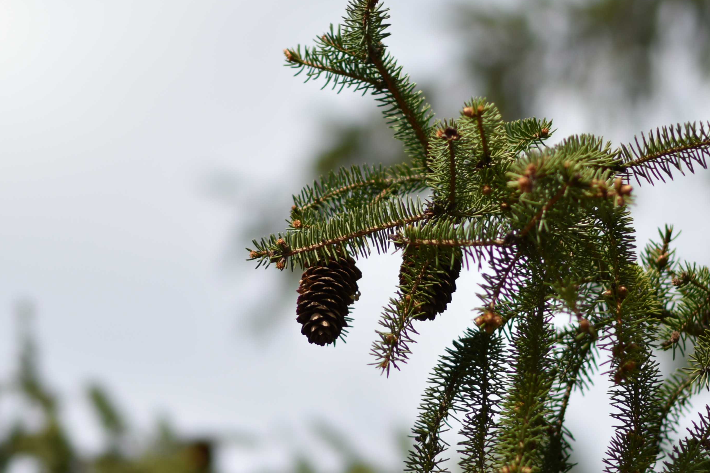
Input: How wide does the hand have to open to take the hanging pine cone at (x=327, y=299) in inches? Digits only.
Output: 1.1
Input: Okay, and how long is the hanging pine cone at (x=327, y=299) in inches? Digits only.
Output: 1.9
Input: What is the depth value of the hanging pine cone at (x=327, y=299) in inches? Digits only.
Output: 16.6
Input: Tell me the distance from the viewpoint to the spruce branch at (x=701, y=142). I need it in inches. Digits only.
Output: 16.3
